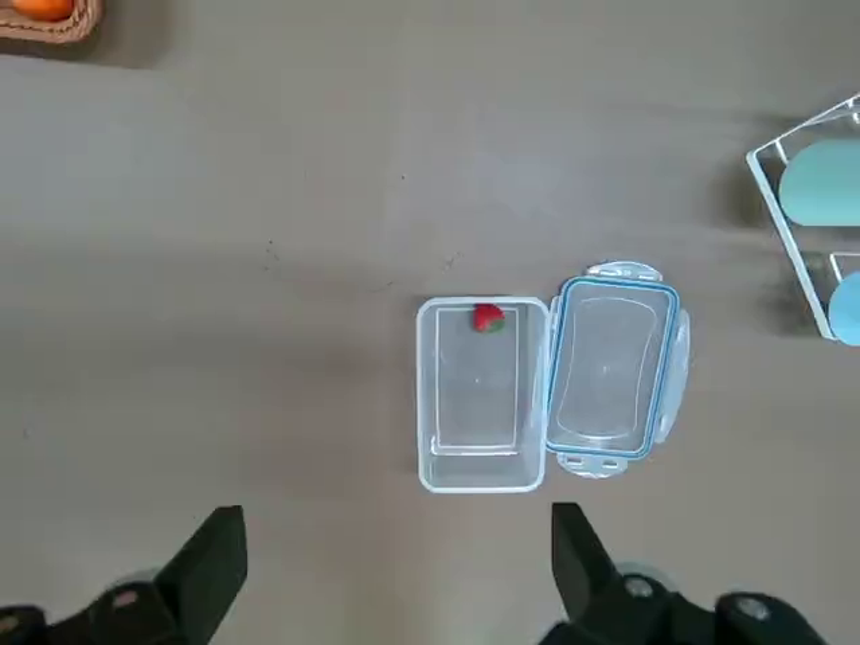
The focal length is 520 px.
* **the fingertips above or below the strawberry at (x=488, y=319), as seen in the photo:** below
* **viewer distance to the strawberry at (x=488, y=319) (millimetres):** 541
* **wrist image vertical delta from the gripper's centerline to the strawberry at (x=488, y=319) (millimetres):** 16 up
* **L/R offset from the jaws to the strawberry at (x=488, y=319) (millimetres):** 66 to the right
